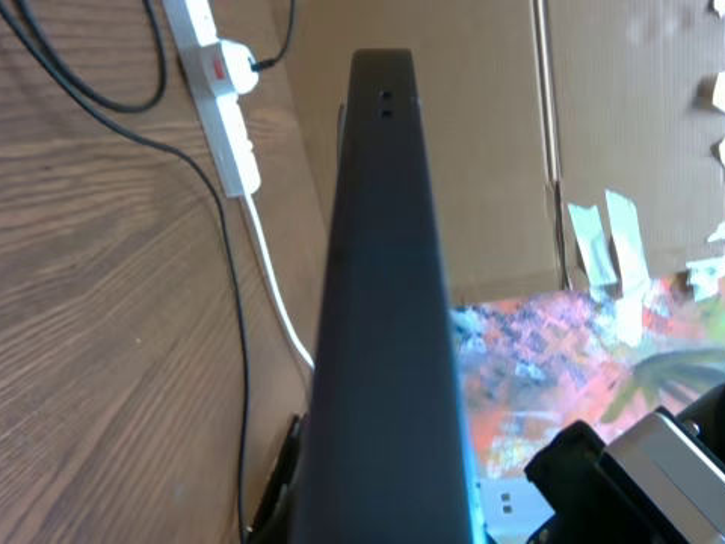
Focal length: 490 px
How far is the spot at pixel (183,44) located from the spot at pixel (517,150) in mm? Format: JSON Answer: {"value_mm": 606}
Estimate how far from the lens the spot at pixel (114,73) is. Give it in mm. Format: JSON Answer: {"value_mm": 379}
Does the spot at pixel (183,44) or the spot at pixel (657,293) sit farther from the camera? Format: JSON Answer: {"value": "spot at pixel (657,293)"}
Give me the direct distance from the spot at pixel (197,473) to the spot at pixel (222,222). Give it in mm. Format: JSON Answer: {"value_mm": 464}
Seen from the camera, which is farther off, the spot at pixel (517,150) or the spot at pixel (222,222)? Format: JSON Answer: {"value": "spot at pixel (517,150)"}
